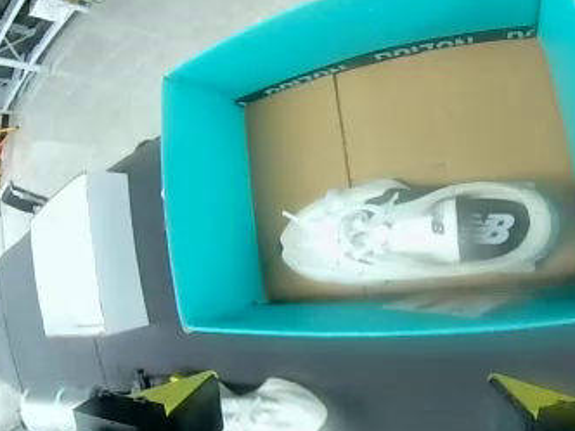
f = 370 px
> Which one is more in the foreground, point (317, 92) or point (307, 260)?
Point (307, 260).
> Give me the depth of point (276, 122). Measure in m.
About 0.477 m.
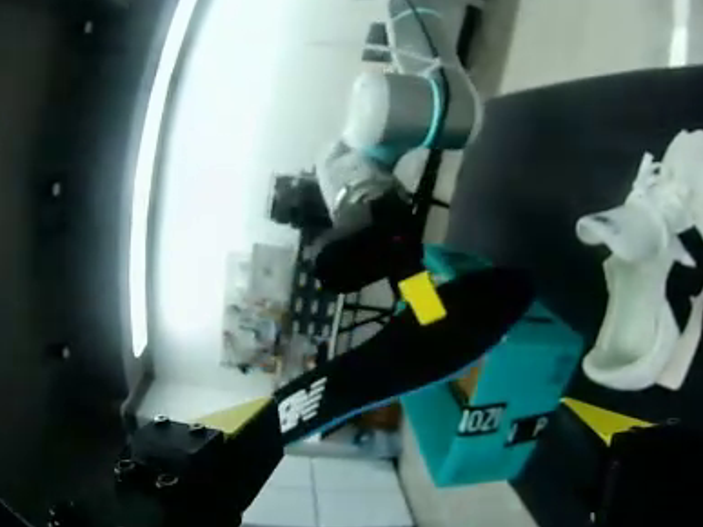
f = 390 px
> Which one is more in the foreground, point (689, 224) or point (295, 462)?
Point (689, 224).
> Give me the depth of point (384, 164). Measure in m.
About 0.488 m.
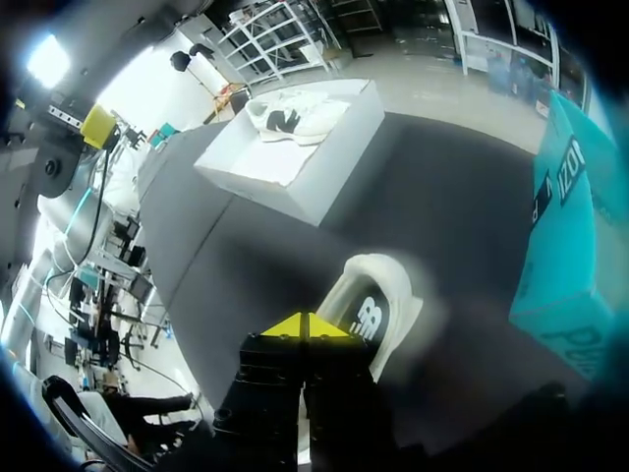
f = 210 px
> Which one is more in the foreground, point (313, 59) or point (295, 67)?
Point (313, 59).
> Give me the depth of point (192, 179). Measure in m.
About 0.688 m.
